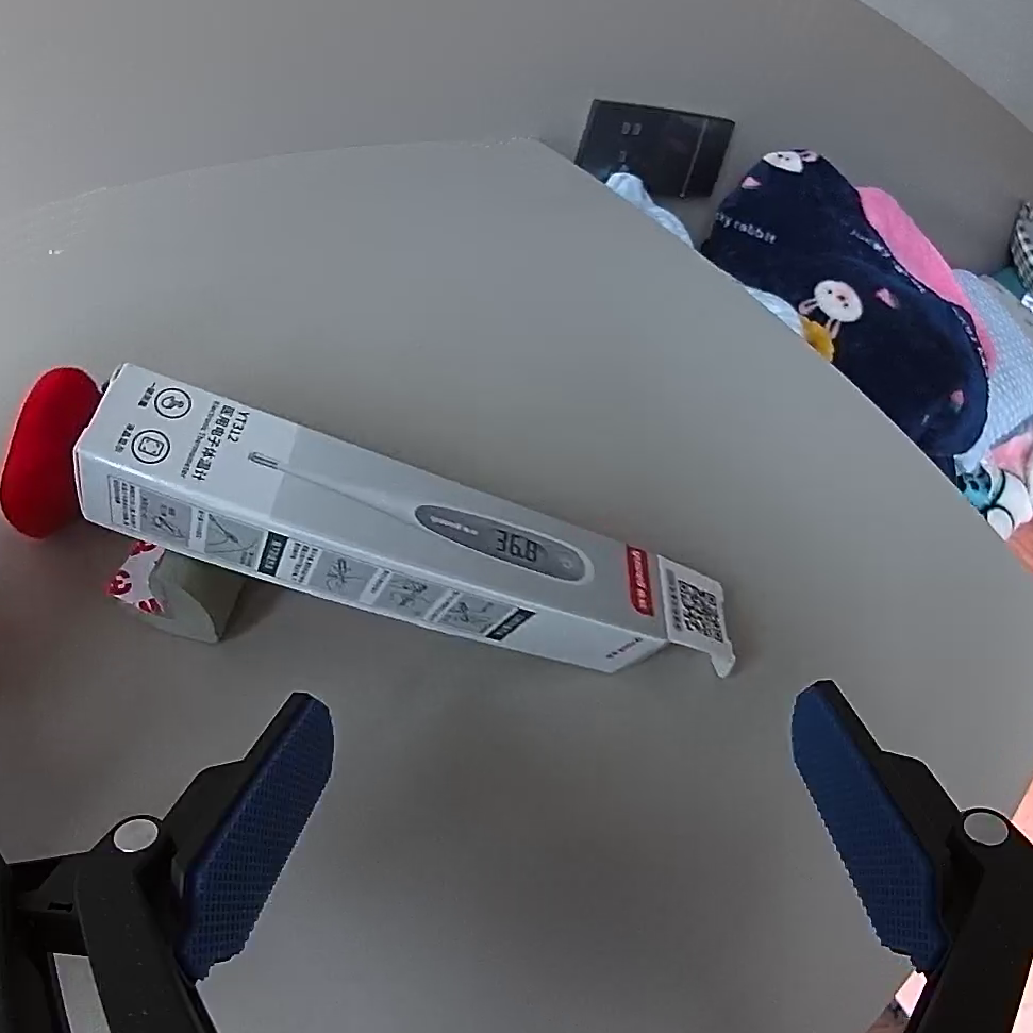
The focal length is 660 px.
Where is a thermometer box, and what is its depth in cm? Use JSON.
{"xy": [392, 532], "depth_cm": 13.2}
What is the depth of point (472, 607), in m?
0.14
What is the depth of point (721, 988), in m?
0.13
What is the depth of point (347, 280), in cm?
26.2
